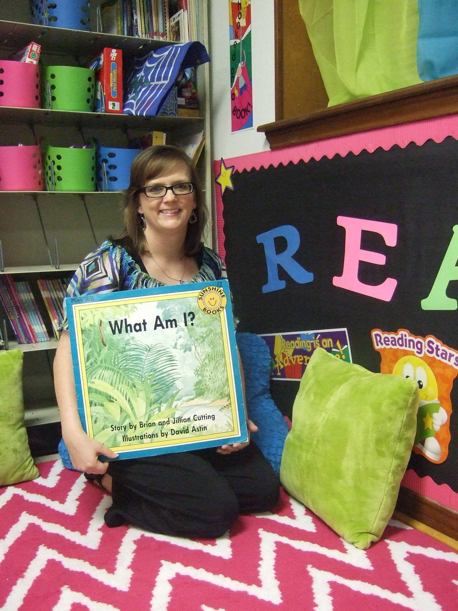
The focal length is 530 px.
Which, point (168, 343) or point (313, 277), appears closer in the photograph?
point (168, 343)

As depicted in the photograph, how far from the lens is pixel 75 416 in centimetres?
135

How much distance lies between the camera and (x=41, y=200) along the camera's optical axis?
2236 millimetres

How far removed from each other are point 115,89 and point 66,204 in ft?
1.77

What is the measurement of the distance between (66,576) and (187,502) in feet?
1.06

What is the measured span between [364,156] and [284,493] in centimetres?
101

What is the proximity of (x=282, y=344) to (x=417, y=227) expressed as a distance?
670mm

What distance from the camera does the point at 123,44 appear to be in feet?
6.73

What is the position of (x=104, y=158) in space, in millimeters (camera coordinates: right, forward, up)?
(-486, 2078, 573)

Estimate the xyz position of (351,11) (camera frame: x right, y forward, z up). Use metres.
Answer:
(0.34, 1.48, 0.81)

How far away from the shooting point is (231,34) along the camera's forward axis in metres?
2.02

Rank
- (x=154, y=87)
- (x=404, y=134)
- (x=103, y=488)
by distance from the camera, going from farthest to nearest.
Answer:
1. (x=154, y=87)
2. (x=103, y=488)
3. (x=404, y=134)

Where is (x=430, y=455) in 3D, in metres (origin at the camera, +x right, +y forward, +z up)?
(0.52, 1.38, -0.39)

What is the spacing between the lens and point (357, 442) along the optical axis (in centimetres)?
134

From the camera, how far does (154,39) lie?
2.02 metres

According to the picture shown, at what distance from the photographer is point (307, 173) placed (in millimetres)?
1690

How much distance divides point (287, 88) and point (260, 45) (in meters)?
0.21

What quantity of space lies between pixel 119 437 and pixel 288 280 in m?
0.78

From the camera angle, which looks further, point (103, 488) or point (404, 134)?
point (103, 488)

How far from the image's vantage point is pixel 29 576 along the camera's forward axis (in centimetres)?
124

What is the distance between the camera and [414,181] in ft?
4.45

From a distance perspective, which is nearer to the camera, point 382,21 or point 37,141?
point 382,21

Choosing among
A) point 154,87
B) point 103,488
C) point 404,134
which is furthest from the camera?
point 154,87
